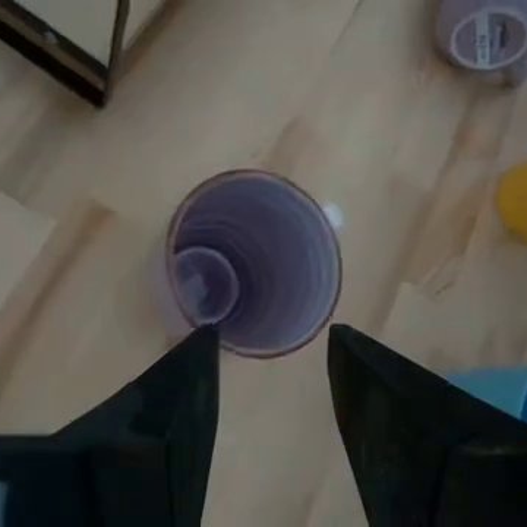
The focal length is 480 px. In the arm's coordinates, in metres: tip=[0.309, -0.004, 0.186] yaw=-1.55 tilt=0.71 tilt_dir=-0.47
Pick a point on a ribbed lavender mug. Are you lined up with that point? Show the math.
Ribbed lavender mug: at (246, 265)
Going straight down, the gripper lands at: (136, 378)
Error right in the image: about 0.056 m
Error up in the image: about 0.067 m
Image right, in the arm's axes = (cos(yaw), sin(yaw)) = (cos(-1.55), sin(-1.55)) = (0.021, -1.000)
Image up, in the arm's axes = (-sin(yaw), cos(yaw)) = (1.000, 0.021)
Move = error right * image right + error up * image up = 0.056 * (0.021, -1.000) + 0.067 * (1.000, 0.021) = (0.068, -0.055) m
Goal = tip + move = (0.309, -0.004) + (0.068, -0.055) = (0.377, -0.059) m
Distance to move = sqrt(0.068^2 + (-0.055)^2) = 0.087 m
Lined up (within 0.02 m)? 0.087 >= 0.02, so no
